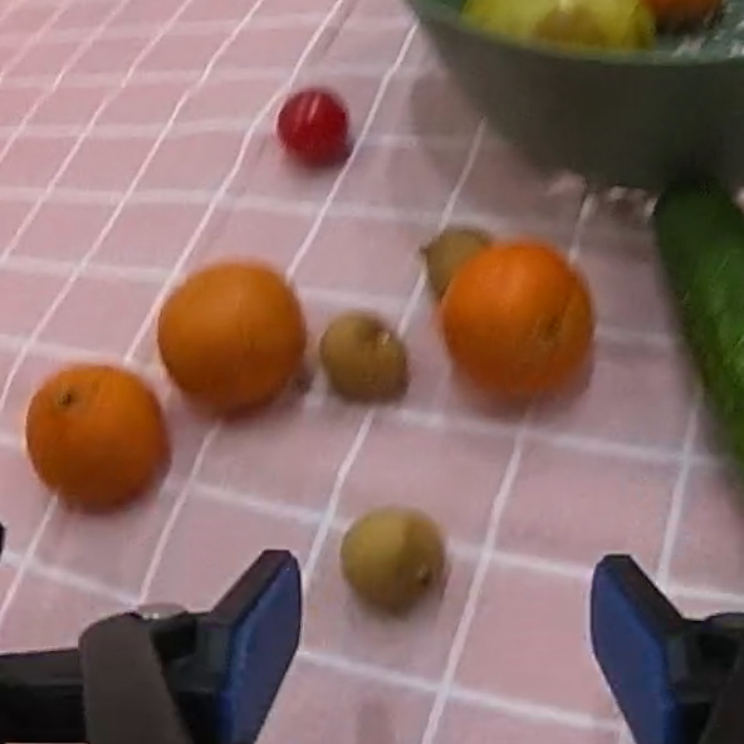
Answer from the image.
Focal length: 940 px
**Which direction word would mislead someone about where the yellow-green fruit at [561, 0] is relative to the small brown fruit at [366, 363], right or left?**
Left

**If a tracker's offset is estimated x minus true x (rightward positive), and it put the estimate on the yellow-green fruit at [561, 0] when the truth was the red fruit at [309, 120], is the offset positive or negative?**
Positive

